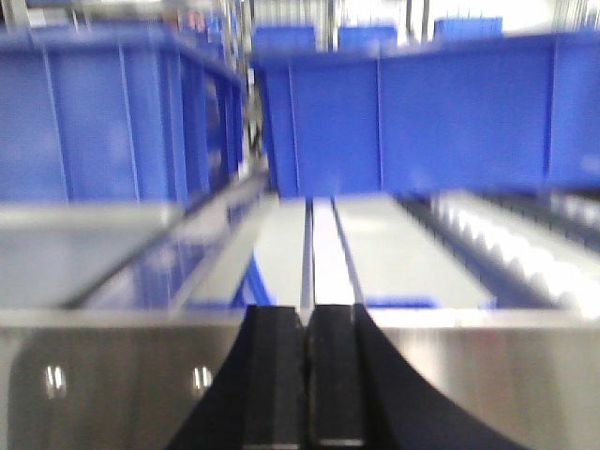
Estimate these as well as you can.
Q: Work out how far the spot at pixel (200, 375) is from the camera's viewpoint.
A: About 0.193 m.
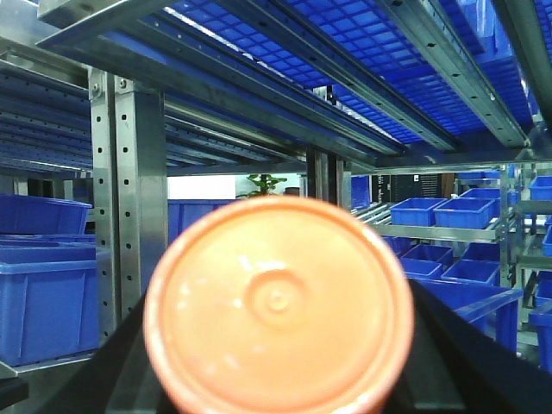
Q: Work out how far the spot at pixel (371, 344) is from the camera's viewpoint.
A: About 0.075 m.
